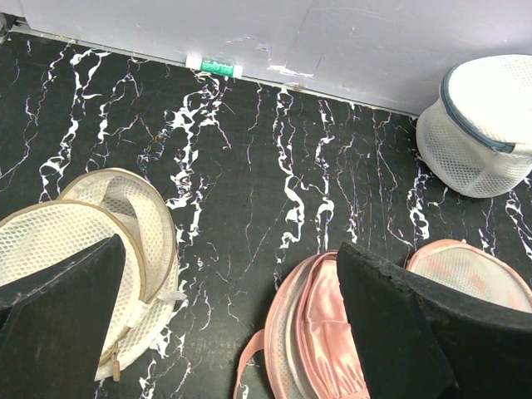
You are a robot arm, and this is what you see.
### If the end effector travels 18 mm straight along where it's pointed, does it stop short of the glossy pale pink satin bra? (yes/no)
Yes

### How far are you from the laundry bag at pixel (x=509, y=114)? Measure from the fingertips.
429 mm

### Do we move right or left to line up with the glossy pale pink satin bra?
Right

